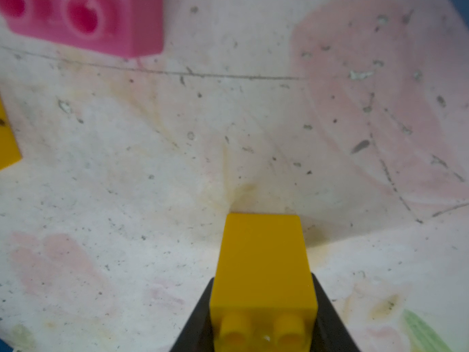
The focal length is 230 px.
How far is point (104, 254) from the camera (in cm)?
11.8
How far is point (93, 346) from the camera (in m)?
0.155
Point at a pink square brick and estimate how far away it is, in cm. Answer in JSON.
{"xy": [108, 19], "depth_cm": 5.3}
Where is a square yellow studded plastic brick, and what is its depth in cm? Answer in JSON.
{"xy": [262, 303], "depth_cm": 6.7}
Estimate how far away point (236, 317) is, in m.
0.067
